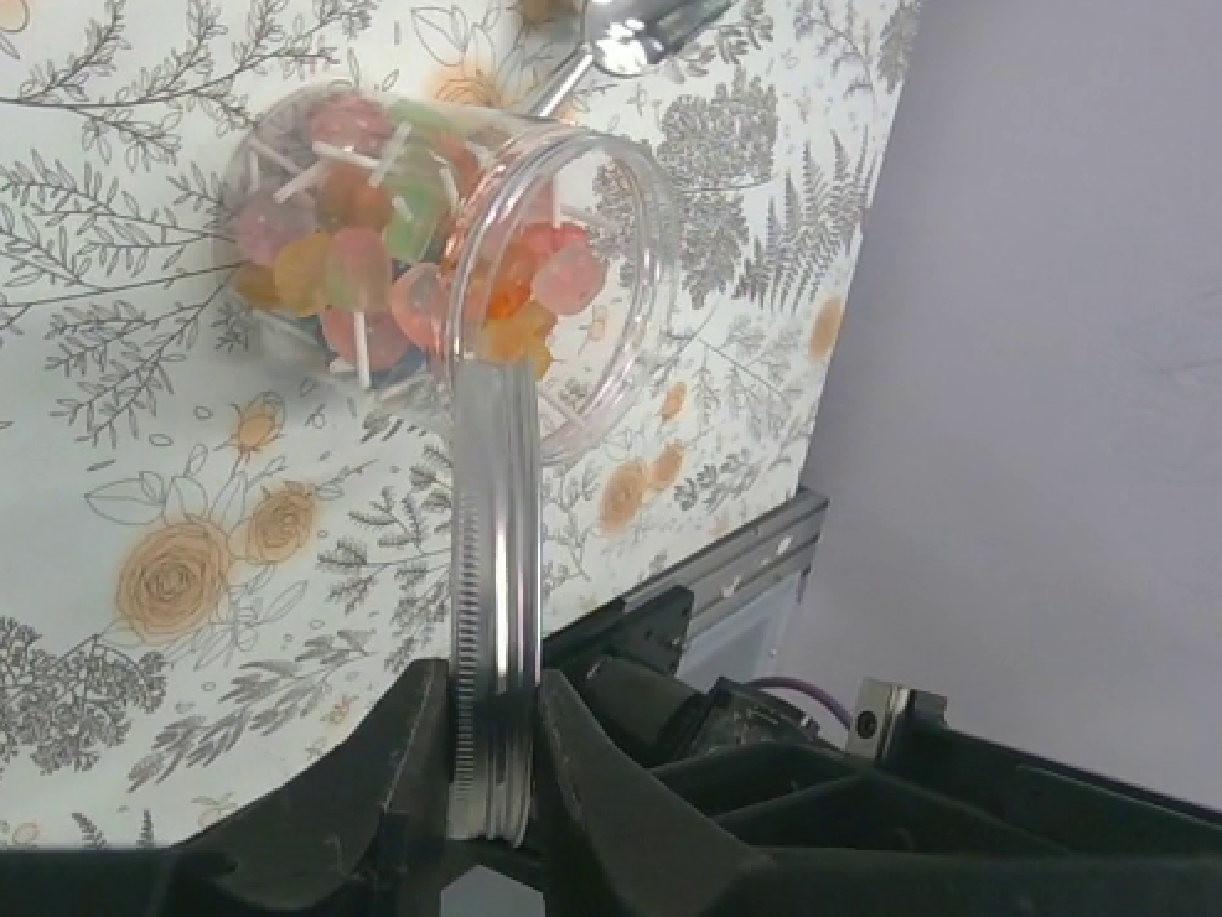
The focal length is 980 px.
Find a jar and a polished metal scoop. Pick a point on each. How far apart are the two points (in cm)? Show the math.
Jar: at (417, 239), depth ≈ 25.5 cm
Polished metal scoop: at (643, 16), depth ≈ 31.9 cm
Difference in the image plane ≈ 11.9 cm
Depth difference = 31.9 − 25.5 = 6.4 cm
Distance = √(difference in the image plane² + depth difference²) = √(11.9² + 6.4²) = 13.5 cm
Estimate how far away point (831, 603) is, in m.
0.743
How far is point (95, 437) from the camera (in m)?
0.264
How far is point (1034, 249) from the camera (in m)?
0.576
